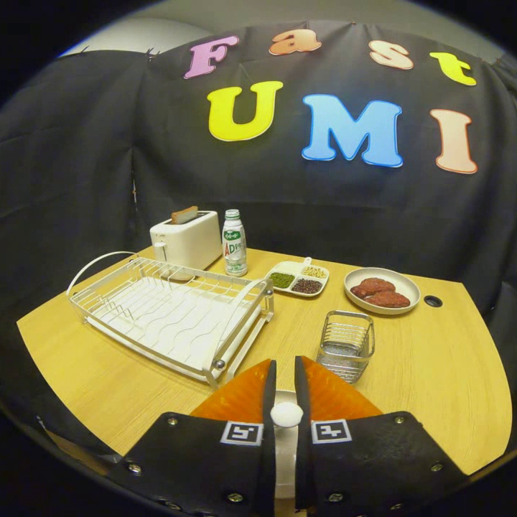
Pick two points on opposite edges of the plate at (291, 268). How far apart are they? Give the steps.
Actual size ~ 15.2 cm
Edges: (271, 269), (326, 281)
Apparent size = sqrt((326 - 271)**2 + (281 - 269)**2) = 56 px
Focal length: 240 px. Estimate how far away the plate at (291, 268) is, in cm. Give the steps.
Depth = focal length * actual size / apparent size = 240 * 15.2 / 56 = 65.1 cm
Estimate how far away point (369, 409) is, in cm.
7.8
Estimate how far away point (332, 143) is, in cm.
64.7
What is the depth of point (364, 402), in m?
0.085
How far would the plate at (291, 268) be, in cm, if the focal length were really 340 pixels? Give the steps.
Depth = focal length * actual size / apparent size = 340 * 15.2 / 56 = 92.3 cm
